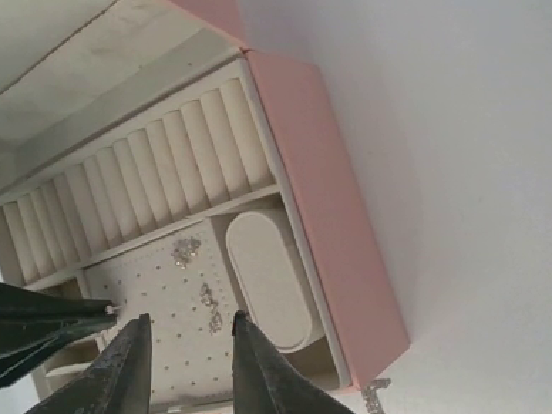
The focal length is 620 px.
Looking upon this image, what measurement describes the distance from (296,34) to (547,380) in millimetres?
234

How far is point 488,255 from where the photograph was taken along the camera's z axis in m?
0.33

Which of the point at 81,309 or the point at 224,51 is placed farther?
the point at 81,309

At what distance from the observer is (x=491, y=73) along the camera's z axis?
327 millimetres

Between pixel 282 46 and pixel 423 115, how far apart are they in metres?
0.10

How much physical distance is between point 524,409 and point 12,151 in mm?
337

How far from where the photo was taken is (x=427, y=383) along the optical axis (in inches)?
13.86

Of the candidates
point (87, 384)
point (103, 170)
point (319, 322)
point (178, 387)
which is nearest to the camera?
point (87, 384)

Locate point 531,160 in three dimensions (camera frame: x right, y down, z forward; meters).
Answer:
(0.124, -0.022, 0.321)

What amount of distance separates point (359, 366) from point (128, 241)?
0.509 feet

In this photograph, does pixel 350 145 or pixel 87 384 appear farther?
pixel 350 145

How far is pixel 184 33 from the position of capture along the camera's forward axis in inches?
12.08

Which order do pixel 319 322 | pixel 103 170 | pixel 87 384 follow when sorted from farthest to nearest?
pixel 103 170 → pixel 319 322 → pixel 87 384

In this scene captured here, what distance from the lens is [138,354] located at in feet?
0.38

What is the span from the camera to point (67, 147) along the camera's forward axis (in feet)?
1.19

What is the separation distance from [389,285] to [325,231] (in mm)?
69

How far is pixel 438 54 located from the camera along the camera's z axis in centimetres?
33.9

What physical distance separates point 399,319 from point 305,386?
0.860 feet

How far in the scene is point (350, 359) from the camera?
0.945 ft

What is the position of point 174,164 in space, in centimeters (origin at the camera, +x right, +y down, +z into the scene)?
(-5.8, -2.4, 34.2)

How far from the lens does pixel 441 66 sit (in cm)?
33.9

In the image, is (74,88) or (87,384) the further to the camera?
(74,88)

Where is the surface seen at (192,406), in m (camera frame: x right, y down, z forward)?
(-0.047, 0.113, 0.337)
